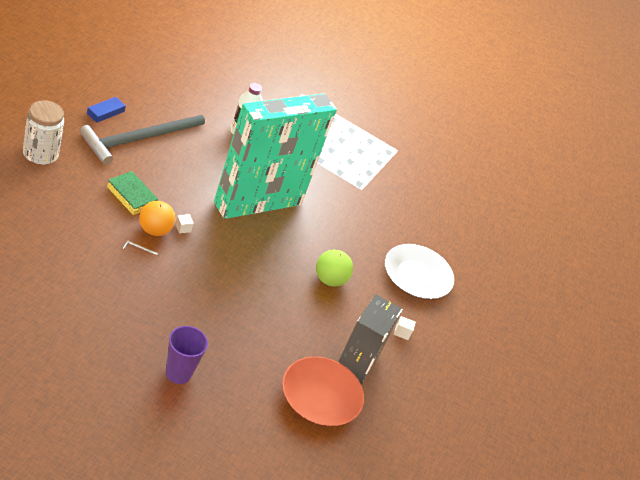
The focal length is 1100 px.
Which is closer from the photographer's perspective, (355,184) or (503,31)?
(355,184)

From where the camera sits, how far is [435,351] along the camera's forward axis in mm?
2389

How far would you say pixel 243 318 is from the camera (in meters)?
2.300

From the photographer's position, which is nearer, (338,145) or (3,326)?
(3,326)

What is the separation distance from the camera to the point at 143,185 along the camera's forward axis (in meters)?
2.459

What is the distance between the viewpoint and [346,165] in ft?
9.020

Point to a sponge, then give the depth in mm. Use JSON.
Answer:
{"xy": [131, 191], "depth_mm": 2435}

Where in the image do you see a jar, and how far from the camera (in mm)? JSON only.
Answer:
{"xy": [43, 132], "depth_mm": 2378}

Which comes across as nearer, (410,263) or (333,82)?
(410,263)

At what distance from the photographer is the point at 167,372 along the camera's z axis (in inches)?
83.82

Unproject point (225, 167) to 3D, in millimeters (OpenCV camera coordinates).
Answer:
(-210, -161, 2441)

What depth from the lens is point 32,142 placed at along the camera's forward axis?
240.2 cm

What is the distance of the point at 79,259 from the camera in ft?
7.503

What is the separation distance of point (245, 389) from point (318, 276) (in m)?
0.356

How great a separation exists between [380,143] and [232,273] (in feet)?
2.189

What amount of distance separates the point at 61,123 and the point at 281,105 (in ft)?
1.588

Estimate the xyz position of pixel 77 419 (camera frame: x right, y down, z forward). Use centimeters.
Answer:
(-44.5, 32.9, 201.6)

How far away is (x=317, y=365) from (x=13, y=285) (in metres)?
0.630

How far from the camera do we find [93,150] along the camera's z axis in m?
2.515
